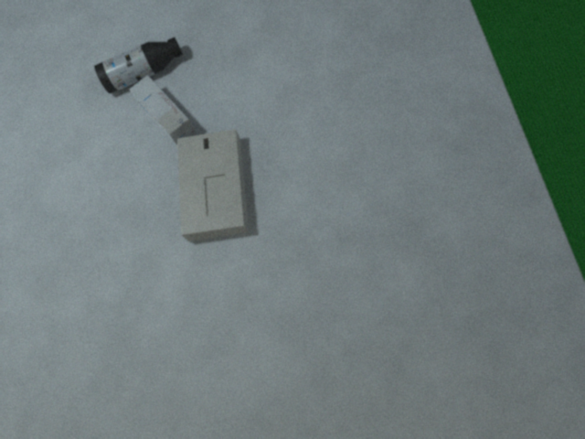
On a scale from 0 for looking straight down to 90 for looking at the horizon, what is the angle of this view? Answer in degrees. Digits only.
20
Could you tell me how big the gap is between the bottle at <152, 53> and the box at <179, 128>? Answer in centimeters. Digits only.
2.0
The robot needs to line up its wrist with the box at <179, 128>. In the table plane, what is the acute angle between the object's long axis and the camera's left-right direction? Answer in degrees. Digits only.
49
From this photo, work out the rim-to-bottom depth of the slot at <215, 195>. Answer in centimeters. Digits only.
0.4
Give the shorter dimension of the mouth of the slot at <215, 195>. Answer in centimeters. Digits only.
3.0
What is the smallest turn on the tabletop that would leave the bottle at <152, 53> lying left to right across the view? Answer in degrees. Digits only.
23
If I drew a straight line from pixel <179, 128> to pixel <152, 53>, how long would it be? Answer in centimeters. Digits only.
14.2
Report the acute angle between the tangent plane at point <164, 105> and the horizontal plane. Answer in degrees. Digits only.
0
